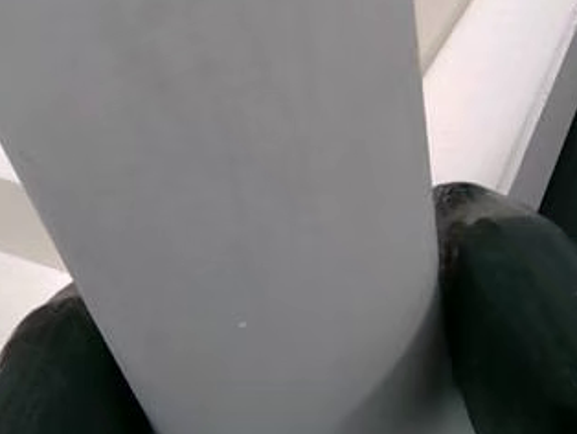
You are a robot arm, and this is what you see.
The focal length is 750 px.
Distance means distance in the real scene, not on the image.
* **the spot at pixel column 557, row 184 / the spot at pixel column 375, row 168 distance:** 0.15 m
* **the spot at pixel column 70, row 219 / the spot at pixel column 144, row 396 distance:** 0.02 m
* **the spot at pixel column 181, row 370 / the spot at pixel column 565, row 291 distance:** 0.03 m
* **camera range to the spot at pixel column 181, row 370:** 0.07 m
